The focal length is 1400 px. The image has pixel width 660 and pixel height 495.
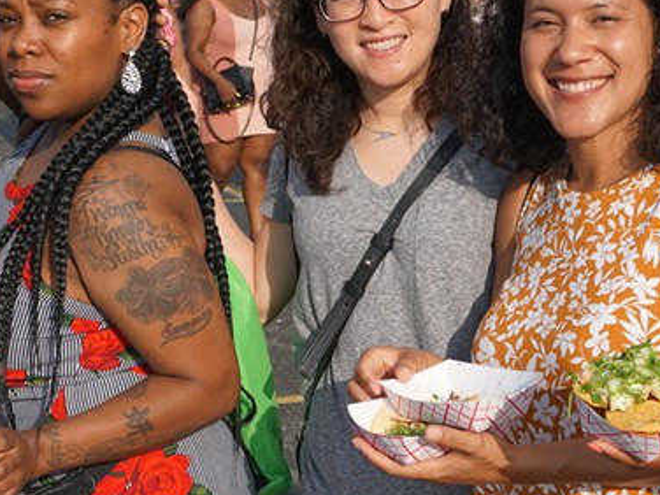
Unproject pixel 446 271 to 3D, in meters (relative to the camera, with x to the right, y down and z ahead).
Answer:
(0.21, 0.04, 2.56)

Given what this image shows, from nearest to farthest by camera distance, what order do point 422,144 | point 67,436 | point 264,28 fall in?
1. point 67,436
2. point 422,144
3. point 264,28

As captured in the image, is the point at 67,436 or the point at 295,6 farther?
the point at 295,6

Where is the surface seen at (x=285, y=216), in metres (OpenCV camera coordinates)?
(-0.09, -0.06, 2.89)

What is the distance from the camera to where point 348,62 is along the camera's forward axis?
106 inches

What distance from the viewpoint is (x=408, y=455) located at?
6.87ft

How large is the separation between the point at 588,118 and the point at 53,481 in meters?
1.05

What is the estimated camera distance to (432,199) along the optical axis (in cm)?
259

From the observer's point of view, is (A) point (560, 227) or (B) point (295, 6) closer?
(A) point (560, 227)

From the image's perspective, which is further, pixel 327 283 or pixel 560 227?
pixel 327 283

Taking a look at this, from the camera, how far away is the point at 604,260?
216 centimetres

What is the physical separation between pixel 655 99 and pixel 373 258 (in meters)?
0.60

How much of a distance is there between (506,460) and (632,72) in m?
0.67

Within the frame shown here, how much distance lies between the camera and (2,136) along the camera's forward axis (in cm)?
1554

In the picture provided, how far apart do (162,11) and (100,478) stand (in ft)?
2.99

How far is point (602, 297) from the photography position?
2133 millimetres

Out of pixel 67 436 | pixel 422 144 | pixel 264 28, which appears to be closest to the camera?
pixel 67 436

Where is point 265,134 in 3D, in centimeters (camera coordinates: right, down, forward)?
(-41, -72, 901)

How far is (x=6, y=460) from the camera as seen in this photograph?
211 centimetres

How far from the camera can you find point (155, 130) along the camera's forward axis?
251cm

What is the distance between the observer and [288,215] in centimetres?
288

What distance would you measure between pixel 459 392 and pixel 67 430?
637 millimetres

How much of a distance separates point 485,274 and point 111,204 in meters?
0.70
